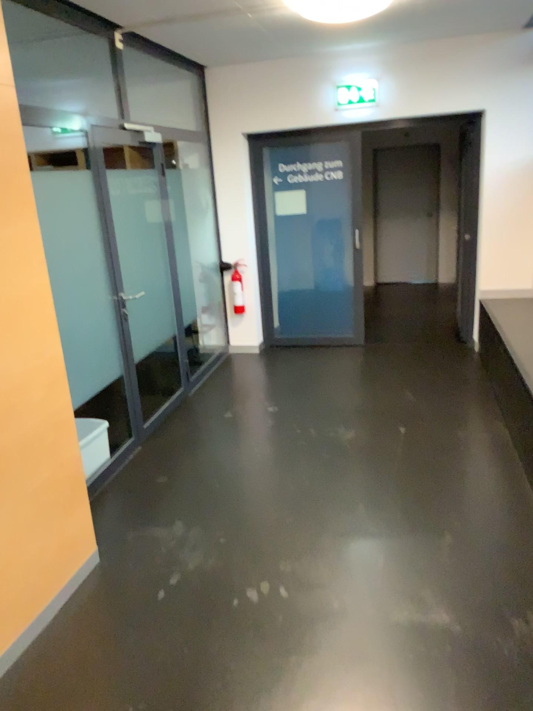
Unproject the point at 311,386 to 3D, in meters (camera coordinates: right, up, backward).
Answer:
(0.37, -0.31, -4.81)

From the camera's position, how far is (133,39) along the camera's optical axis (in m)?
4.01

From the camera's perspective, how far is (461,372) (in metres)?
4.84

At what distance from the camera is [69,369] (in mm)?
4887

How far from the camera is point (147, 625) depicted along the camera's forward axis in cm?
229

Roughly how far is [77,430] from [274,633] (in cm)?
175

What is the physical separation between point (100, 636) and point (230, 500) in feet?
3.47

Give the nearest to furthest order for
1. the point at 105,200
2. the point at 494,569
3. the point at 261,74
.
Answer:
the point at 494,569 → the point at 105,200 → the point at 261,74

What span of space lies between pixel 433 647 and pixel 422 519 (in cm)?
83

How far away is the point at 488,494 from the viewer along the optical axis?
306cm

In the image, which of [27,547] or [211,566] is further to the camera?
[211,566]

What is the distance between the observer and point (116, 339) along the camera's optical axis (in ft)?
12.0

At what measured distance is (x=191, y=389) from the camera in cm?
498

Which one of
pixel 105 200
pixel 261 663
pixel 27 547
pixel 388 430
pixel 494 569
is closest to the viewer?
pixel 261 663

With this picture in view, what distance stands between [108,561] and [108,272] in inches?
66.6

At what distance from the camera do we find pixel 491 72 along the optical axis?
442 cm

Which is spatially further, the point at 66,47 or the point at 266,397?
the point at 266,397

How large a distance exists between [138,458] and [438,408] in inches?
82.8

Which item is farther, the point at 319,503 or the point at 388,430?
the point at 388,430

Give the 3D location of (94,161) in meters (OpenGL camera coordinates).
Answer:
(-1.00, 1.09, -3.44)

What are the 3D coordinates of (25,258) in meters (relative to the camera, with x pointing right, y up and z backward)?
(-0.90, 0.34, -2.21)

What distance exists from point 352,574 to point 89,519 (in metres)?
1.26

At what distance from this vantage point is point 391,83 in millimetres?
4664
